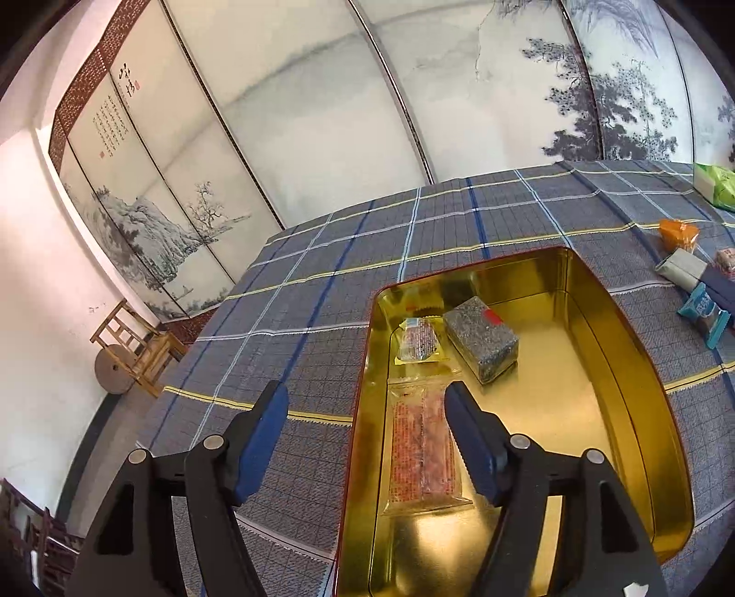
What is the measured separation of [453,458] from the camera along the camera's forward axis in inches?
5.54

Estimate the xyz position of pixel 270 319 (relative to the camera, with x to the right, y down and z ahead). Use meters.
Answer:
(-0.129, 0.009, 0.370)

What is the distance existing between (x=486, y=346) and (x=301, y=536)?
0.602 ft

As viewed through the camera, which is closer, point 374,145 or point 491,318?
point 491,318

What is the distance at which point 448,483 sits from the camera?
12.9 cm

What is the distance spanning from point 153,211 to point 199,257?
330 mm

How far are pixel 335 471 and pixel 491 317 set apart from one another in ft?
0.521

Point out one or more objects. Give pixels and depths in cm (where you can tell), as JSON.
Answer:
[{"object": "gold tin", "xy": [643, 385]}, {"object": "small clear wrapped snack", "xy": [417, 341]}, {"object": "grey speckled block", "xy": [483, 337], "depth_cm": 18.3}]

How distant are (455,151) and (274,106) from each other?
0.482 m

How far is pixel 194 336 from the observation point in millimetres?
1581

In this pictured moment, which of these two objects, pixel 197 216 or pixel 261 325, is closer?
pixel 261 325

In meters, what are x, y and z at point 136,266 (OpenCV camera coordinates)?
(-1.293, -0.264, 1.195)

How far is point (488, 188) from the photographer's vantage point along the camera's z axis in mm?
418

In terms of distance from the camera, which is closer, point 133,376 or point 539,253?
point 539,253

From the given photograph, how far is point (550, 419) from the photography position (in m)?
0.145

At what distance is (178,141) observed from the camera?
0.695 meters

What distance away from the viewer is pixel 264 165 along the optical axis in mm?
705

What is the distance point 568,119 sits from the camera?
16.48 inches
